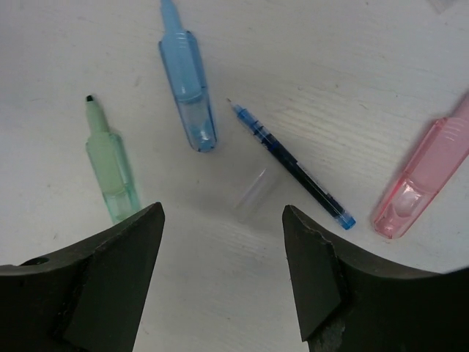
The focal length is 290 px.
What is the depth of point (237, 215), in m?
0.22
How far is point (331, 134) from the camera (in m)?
0.20
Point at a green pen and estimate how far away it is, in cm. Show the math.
Pixel: (105, 147)
Opposite edges: (91, 163), (124, 151)
Apparent size = √((124 − 91)² + (163 − 151)²) = 35 px
Physical size ≈ 2.6 cm
Distance = focal length × physical size / apparent size = 290 × 2.6 / 35 = 21.5 cm
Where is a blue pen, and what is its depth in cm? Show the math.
Pixel: (179, 51)
Opposite edges: (169, 80), (203, 70)
Apparent size = √((203 − 169)² + (80 − 70)²) = 35 px
Physical size ≈ 2.5 cm
Distance = focal length × physical size / apparent size = 290 × 2.5 / 35 = 20.7 cm
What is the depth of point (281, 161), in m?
0.20
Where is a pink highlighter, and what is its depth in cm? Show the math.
Pixel: (443, 149)
Opposite edges: (413, 156), (447, 180)
Apparent size = √((447 − 413)² + (180 − 156)²) = 42 px
Physical size ≈ 2.5 cm
Distance = focal length × physical size / apparent size = 290 × 2.5 / 42 = 17.3 cm
